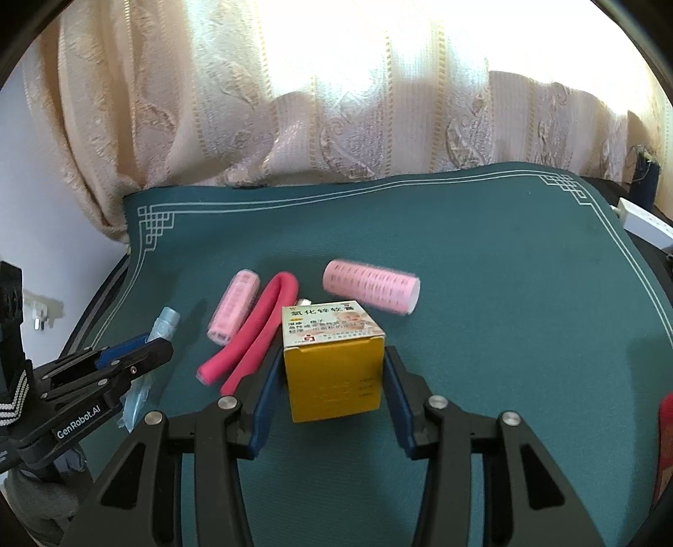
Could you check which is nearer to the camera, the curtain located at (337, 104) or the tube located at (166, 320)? tube
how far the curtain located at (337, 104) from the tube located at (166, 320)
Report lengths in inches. 11.0
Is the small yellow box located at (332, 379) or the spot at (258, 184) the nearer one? small yellow box located at (332, 379)
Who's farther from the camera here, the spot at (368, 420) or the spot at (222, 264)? spot at (222, 264)
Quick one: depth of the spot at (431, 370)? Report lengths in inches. 5.8
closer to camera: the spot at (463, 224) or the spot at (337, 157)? spot at (463, 224)
